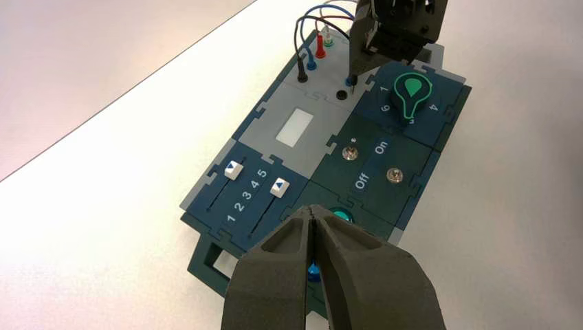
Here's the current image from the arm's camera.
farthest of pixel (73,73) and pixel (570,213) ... Pixel (73,73)
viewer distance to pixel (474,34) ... 491 millimetres
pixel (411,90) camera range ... 333 millimetres
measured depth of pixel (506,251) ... 353 millimetres
